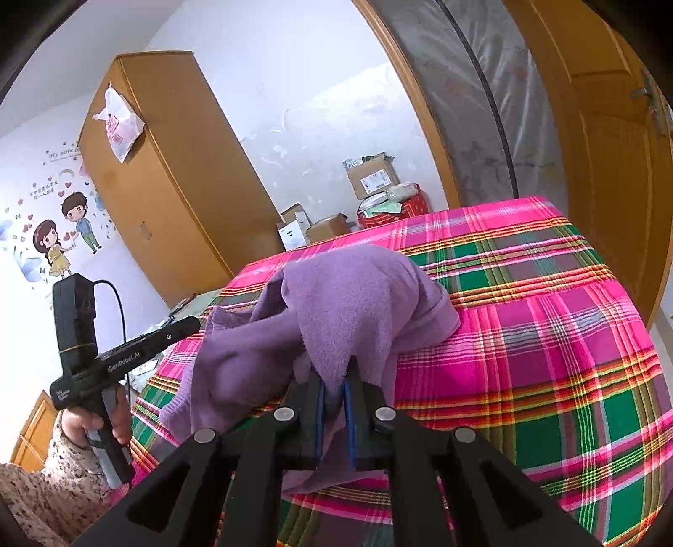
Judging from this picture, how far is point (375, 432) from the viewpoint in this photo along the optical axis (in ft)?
0.238

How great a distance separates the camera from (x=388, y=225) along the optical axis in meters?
0.496

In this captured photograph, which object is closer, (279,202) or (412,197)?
(412,197)

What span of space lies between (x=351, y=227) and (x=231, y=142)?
841mm

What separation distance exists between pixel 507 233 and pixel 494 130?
1.301 metres

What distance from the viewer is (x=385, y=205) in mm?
1052

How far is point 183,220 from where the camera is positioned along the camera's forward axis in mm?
982

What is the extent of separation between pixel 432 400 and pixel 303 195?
54.09 inches

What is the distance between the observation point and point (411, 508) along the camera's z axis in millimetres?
41

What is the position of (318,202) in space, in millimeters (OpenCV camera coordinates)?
(-81, -511, 1373)

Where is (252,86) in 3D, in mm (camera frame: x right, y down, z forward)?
(-436, -1122, 1014)

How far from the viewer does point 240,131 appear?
1207 mm

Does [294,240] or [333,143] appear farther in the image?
[294,240]

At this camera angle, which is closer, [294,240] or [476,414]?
[476,414]

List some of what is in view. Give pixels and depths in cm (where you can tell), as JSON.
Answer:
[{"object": "purple garment", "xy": [348, 295]}, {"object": "wooden wardrobe", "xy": [168, 189], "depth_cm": 89.7}]

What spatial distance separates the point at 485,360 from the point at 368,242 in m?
0.331

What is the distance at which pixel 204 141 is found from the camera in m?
1.020

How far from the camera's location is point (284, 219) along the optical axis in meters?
1.499
